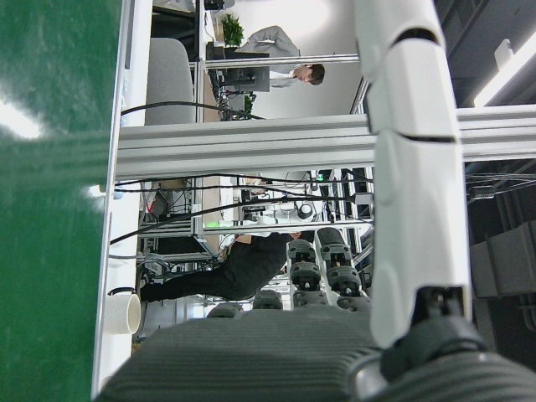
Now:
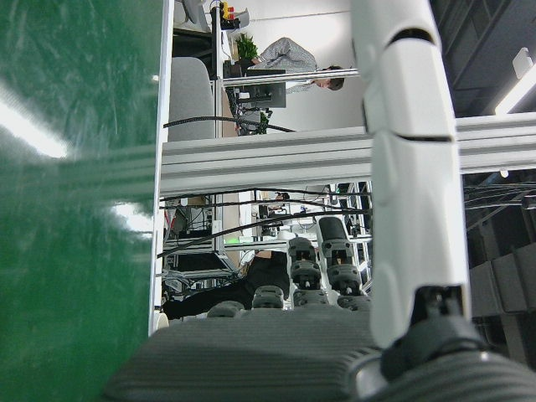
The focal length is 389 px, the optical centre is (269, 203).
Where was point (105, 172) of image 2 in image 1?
[53, 158]
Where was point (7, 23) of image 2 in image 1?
out of view
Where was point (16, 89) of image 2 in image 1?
out of view
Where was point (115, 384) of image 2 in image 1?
on the gripper
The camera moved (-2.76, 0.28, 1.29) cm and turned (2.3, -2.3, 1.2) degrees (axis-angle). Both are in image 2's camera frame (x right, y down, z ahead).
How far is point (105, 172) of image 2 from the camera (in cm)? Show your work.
Same point in image 1: (53, 158)
Lens distortion: small
Without the rotation = (53, 158) rotated by (-2.3, 2.3, -1.2) degrees = (73, 179)
Disparity in x = 73 − 105 = -32 px
Pixels from centre = 73 − 269 = -196 px
Depth = (focal length × move right − pixels from centre × move ahead) / disparity = (389 × (-2.76) − (-196) × 1.29) / (-32) = (-1073.64 − (-252.84)) / (-32) = -820.8 / (-32) = 25.6 cm
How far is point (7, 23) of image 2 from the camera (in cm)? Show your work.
Same point in image 1: out of view, so can't triangulate
Estimated depth ≈ 16.8 cm
